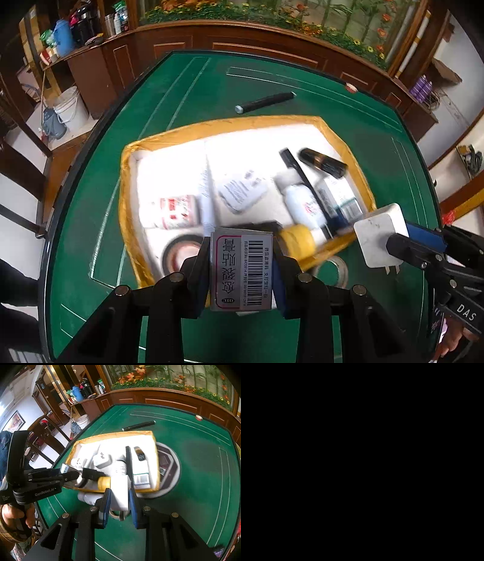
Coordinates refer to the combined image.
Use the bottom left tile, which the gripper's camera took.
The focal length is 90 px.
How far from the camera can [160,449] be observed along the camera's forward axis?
0.884 ft

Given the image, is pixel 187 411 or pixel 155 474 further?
pixel 187 411

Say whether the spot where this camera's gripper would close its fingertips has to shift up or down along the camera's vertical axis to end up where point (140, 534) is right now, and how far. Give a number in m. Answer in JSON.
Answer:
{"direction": "down", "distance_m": 0.119}

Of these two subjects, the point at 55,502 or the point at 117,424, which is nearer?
the point at 55,502

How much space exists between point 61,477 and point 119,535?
0.587 feet

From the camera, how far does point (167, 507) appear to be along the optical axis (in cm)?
18.1

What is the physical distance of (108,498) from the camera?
0.095 meters

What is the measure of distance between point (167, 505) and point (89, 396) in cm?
168.5

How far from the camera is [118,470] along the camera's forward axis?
22.7 cm

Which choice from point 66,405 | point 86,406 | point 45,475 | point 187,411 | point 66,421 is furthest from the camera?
point 66,421

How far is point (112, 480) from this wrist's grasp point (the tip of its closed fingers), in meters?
0.021

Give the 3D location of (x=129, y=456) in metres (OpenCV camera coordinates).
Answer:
(0.026, -0.028, 0.261)

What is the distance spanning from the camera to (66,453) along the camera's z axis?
0.412 metres

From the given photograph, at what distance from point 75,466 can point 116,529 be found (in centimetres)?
24.0

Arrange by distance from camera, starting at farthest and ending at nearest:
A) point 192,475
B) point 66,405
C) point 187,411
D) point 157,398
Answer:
point 66,405 > point 157,398 > point 187,411 > point 192,475

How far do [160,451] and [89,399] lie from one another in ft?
4.886

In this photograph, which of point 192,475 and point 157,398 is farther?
point 157,398

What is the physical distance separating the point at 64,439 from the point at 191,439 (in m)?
2.738

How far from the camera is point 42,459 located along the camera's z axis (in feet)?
6.831

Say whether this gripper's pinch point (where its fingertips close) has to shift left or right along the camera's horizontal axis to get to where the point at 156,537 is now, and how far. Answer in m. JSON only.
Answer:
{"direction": "right", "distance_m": 0.022}

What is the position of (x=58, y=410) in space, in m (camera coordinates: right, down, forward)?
(-2.378, -2.157, 2.458)

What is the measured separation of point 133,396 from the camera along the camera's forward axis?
0.973m

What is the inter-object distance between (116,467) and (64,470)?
126mm

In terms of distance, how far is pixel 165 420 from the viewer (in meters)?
0.342

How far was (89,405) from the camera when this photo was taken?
1282 mm

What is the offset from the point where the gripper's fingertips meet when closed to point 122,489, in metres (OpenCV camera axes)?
(0.002, -0.007, -0.012)

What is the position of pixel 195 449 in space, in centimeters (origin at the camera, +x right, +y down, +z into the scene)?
(25.5, -5.6, 23.1)
